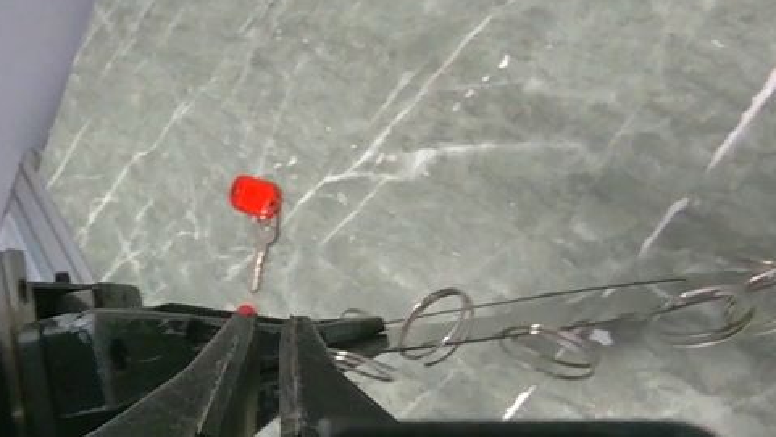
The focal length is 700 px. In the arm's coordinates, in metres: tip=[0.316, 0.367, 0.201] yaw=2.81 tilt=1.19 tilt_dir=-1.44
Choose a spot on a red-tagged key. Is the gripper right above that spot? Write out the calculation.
Red-tagged key: at (255, 199)
Spot straight below the gripper: (640, 323)
Offset right in the picture ≈ -0.225 m
Offset up in the picture ≈ 0.077 m
Picture right, in the arm's axes = (cos(yaw), sin(yaw)) = (cos(2.81), sin(2.81)) = (-0.946, 0.326)
Picture up, in the arm's axes = (-sin(yaw), cos(yaw)) = (-0.326, -0.946)
Move = offset right * picture right + offset up * picture up = -0.225 * (-0.946, 0.326) + 0.077 * (-0.326, -0.946) = (0.188, -0.146) m
New position = tip + move = (0.316, 0.367) + (0.188, -0.146) = (0.504, 0.221) m
Distance to move = sqrt(0.188^2 + (-0.146)^2) = 0.238 m
Lined up (within 0.02 m)? 0.238 >= 0.02, so no
